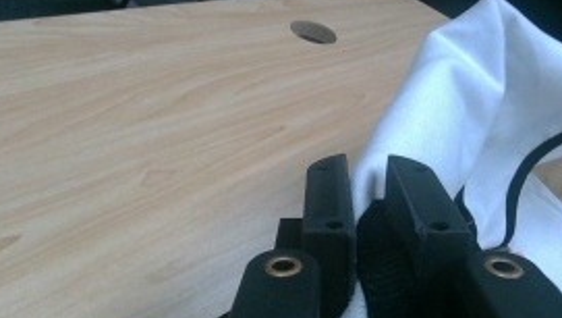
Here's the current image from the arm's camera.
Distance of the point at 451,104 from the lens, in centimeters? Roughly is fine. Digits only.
16
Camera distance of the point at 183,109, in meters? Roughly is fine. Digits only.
0.32
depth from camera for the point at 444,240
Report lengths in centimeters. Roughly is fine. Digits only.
7
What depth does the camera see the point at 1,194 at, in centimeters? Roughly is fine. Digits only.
23
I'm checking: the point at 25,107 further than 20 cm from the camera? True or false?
True.
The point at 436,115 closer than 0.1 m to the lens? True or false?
False.
